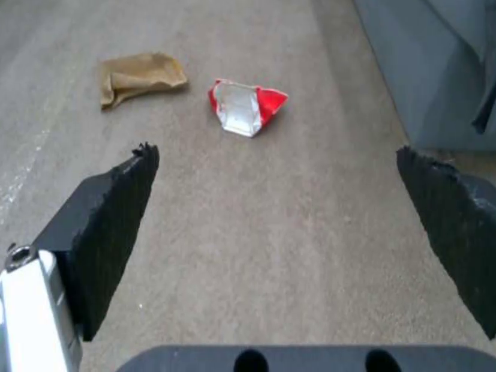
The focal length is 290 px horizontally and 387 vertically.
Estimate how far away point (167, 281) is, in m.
0.40
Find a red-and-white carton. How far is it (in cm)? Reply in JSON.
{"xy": [246, 105], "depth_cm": 54.7}
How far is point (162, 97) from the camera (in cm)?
62.4
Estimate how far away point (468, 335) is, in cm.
36.9
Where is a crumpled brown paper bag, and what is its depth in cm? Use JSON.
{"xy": [138, 77], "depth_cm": 60.2}
